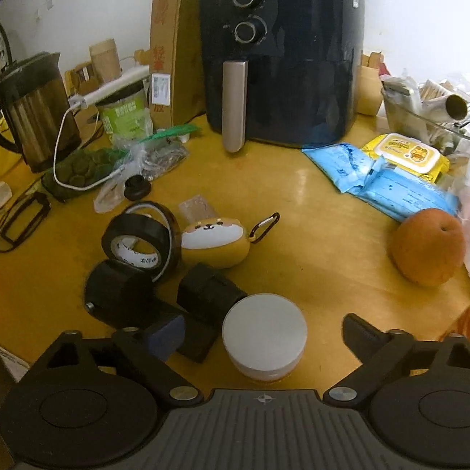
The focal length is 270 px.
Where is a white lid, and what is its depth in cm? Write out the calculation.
Position in the image: (264, 333)
Edges: (225, 317), (303, 348)
Apparent size = √((303 - 225)² + (348 - 317)²) = 84 px
True size ≈ 5.3 cm
Distance from the camera = focal length × true size / apparent size = 270 × 5.3 / 84 = 17.0 cm
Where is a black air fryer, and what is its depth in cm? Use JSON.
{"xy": [280, 62], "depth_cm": 30.3}
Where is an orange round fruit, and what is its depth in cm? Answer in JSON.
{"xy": [427, 247], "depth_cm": 21.7}
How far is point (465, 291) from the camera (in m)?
0.242
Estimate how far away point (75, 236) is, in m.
0.307
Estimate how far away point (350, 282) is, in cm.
25.8
